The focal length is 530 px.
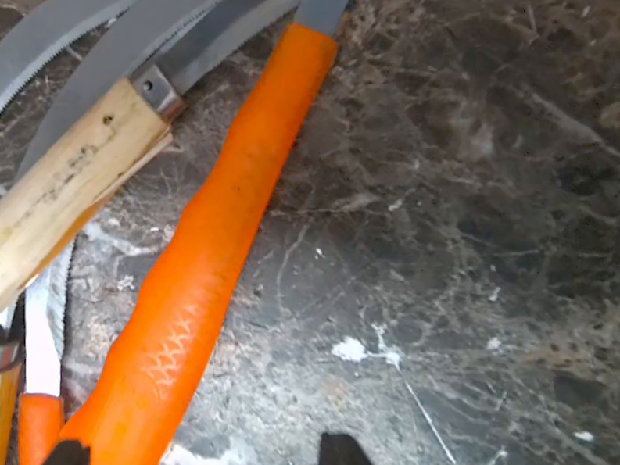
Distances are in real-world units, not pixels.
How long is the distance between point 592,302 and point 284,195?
0.091 m

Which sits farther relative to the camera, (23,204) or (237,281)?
(237,281)

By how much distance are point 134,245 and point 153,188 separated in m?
0.019

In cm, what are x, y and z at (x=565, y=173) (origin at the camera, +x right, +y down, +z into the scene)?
(6.9, -1.7, 16.4)

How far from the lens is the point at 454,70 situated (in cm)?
15.9

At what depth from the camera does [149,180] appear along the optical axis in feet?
0.540

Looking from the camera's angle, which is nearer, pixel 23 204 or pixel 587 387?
pixel 23 204

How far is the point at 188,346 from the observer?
15.8 cm

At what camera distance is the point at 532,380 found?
0.576 ft

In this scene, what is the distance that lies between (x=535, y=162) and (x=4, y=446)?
7.42 inches

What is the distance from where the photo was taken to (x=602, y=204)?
0.544 ft

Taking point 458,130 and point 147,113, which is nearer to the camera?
point 147,113

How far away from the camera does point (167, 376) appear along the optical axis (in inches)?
6.23

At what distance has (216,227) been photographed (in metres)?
0.152

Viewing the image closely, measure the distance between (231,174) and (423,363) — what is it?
79 millimetres

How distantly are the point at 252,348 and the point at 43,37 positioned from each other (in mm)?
116

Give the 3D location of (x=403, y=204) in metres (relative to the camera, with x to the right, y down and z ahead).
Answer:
(0.026, -0.009, 0.166)

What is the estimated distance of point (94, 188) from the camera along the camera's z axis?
0.464 ft

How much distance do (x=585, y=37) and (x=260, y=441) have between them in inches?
5.82

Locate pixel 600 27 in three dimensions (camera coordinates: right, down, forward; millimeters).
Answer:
(77, -53, 157)

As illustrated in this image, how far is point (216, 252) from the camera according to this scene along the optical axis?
153 mm
